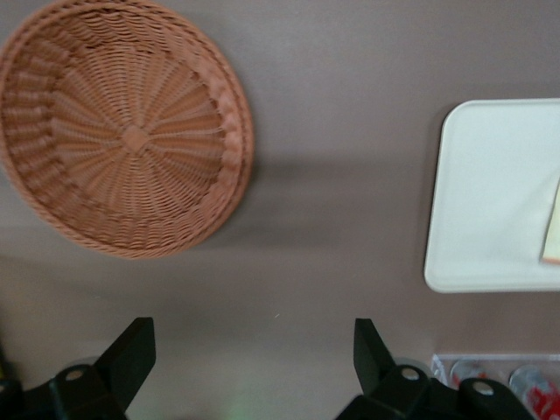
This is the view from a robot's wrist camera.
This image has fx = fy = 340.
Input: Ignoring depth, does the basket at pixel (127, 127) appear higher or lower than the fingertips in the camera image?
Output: Higher
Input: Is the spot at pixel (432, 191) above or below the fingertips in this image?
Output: Above
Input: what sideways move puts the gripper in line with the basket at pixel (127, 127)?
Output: 0.178 m to the left
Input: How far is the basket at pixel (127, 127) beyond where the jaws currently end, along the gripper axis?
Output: Approximately 0.278 m
